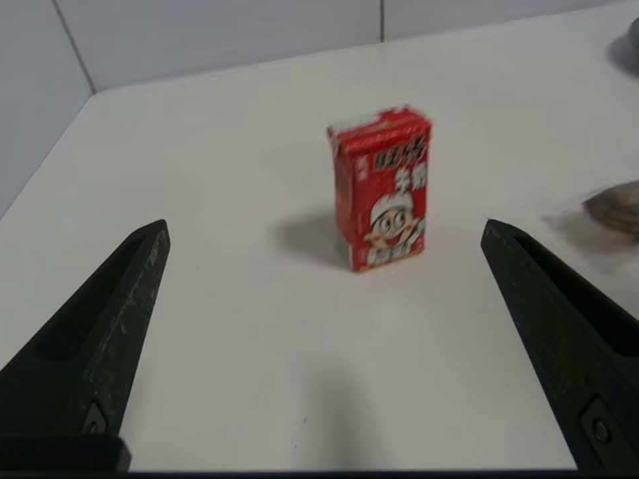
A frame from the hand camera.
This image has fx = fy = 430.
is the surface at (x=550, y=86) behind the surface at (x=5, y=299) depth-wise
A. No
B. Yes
B
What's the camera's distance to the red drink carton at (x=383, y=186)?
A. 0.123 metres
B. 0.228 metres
B
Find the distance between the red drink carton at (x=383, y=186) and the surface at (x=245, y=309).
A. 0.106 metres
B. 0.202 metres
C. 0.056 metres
A
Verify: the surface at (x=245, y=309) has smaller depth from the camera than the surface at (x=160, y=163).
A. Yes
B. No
A
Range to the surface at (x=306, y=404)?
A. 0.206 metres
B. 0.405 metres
A
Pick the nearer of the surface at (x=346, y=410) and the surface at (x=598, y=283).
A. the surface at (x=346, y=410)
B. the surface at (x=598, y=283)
A
